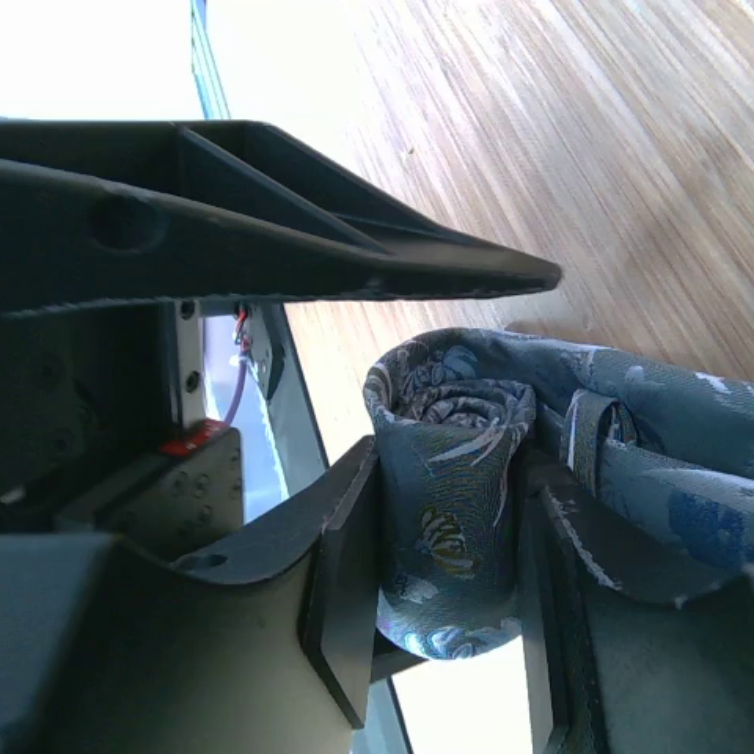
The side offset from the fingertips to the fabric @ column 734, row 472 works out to 4.9 centimeters right.
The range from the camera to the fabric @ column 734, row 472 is 10.3 centimeters.
